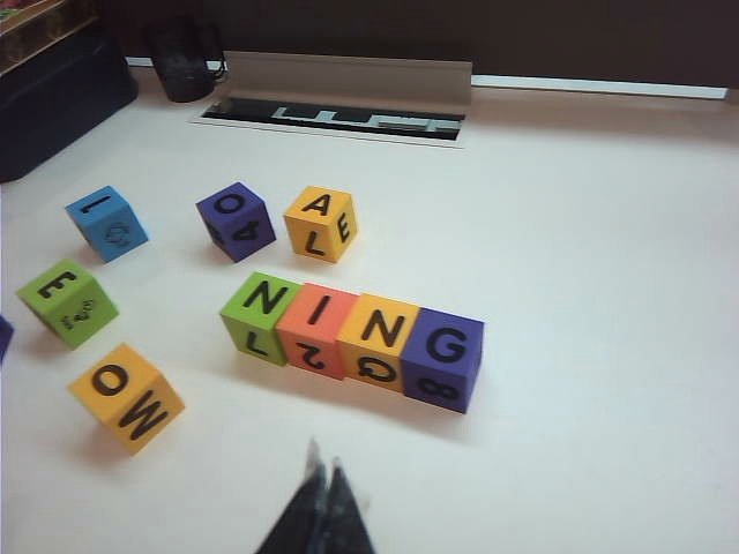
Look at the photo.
1. What depth would a depth sensor at the camera report for the spot at pixel (595,358)? Reply in plain English.
Around 41.6 cm.
2. Which is at less depth: the spot at pixel (275,290) or the spot at pixel (124,402)? Reply in plain English.
The spot at pixel (124,402) is nearer.
3. Quick one: the spot at pixel (177,155) or the spot at pixel (684,354), which is farther out from the camera? Reply in plain English.
Probably the spot at pixel (177,155).
4. Compute the depth of the spot at pixel (285,375) in camera coordinates. Reply in plain English.
It's 43.2 cm away.
5. Depth reading at the spot at pixel (405,314)? Reply in plain English.
Around 39.8 cm.
6. If you measured straight from the spot at pixel (177,155) to the spot at pixel (275,290) with a ruler, what would you get? Reply in plain English.
Around 35.2 cm.
